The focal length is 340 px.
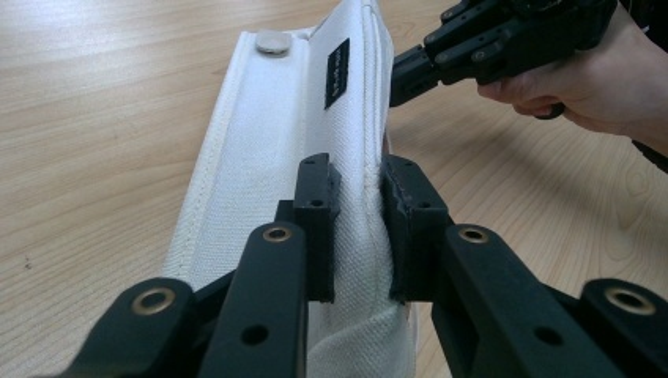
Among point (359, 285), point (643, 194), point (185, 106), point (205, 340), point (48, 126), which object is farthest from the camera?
point (643, 194)

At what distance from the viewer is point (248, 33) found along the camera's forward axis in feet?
0.85

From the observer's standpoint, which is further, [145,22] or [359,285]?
[145,22]

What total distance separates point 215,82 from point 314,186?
184mm

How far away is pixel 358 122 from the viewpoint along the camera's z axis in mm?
130

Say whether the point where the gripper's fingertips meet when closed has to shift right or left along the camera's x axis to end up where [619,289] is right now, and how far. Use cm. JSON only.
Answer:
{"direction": "right", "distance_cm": 4.1}

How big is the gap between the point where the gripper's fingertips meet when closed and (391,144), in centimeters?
15.0

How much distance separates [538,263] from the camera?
0.737ft

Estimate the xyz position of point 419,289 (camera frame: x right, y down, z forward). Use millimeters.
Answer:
(23, 26, 89)

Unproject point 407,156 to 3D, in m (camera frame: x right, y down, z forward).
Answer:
(0.055, -0.023, 0.252)

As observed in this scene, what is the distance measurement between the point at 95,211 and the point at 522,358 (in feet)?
0.61

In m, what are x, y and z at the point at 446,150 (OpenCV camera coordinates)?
(0.090, -0.030, 0.269)

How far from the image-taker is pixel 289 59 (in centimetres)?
25.2

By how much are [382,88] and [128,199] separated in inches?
5.41

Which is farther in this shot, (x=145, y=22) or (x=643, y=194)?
(x=643, y=194)

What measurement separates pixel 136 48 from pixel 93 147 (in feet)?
0.31

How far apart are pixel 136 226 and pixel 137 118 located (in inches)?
2.94

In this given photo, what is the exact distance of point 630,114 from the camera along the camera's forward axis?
0.691ft

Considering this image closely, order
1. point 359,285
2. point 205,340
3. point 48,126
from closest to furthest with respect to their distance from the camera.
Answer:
point 205,340
point 359,285
point 48,126

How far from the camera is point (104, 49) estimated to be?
0.23m

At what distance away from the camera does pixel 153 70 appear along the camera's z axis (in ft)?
0.76

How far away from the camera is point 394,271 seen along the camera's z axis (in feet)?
0.31

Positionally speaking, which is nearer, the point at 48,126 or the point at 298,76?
the point at 48,126

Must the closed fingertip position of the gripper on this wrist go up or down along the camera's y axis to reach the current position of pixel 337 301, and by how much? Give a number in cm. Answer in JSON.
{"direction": "down", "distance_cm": 2.5}

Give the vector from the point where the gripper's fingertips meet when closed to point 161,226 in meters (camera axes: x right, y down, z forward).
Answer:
(-0.096, 0.012, 0.058)

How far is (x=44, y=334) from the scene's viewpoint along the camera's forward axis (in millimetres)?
132

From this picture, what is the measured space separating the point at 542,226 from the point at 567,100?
0.295ft
